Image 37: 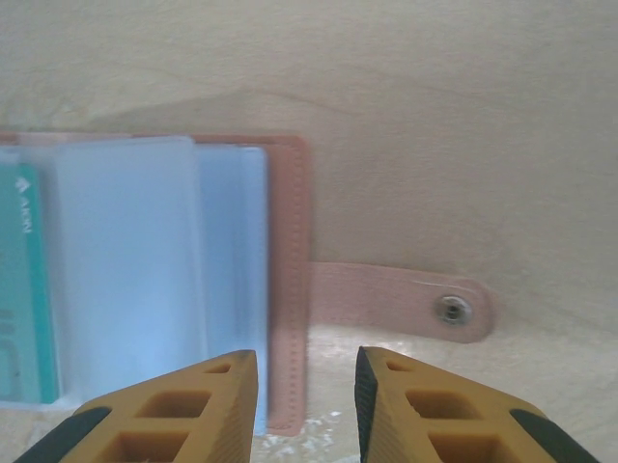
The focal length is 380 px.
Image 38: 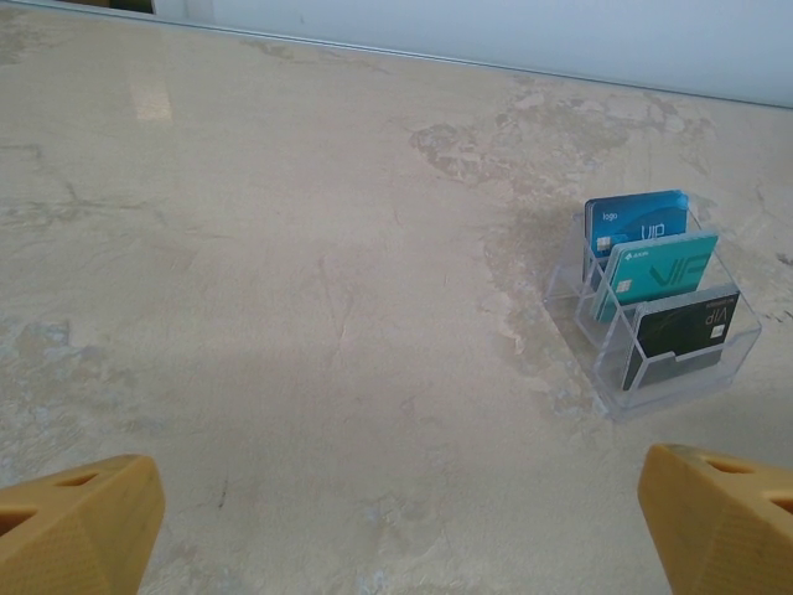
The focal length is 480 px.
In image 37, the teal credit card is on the left.
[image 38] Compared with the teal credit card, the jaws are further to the left in the image.
